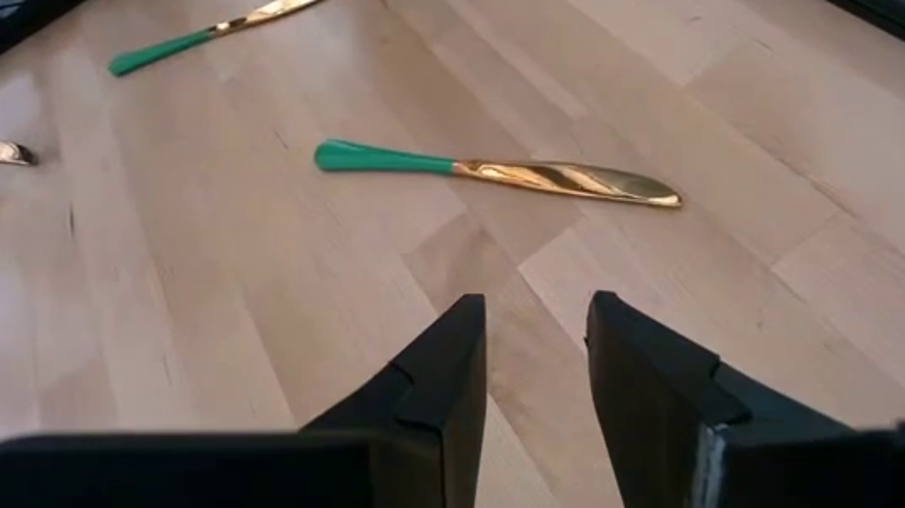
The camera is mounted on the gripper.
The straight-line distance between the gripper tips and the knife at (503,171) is 21.5 centimeters.
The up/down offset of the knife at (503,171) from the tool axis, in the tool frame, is 2.2 centimeters down.
